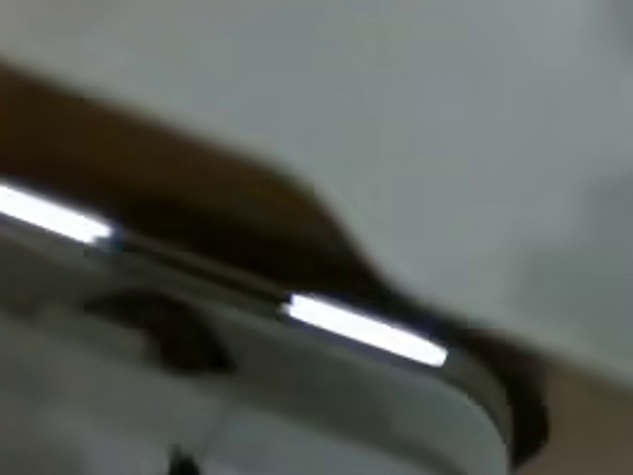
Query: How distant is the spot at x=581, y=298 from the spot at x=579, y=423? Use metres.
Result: 0.910 metres
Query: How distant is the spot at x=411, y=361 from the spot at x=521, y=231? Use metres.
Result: 0.642 metres
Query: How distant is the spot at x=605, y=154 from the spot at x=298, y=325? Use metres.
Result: 0.632 metres
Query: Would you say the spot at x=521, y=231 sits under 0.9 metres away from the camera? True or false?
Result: true
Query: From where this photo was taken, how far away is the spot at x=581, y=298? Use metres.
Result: 0.450 metres
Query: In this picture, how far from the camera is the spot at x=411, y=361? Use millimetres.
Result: 1086 millimetres
